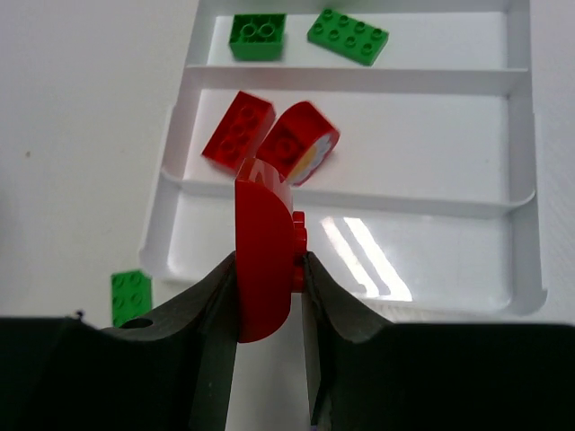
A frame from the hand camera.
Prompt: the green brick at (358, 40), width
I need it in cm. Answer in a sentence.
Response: To fit around the green brick at (358, 40), the fingers should spread 3.3 centimetres.

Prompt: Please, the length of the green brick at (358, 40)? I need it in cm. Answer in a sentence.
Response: The estimated length of the green brick at (358, 40) is 6.3 centimetres.

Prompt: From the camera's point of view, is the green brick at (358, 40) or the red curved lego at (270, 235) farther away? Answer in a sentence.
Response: As for the red curved lego at (270, 235) and the green brick at (358, 40), the farther away is the green brick.

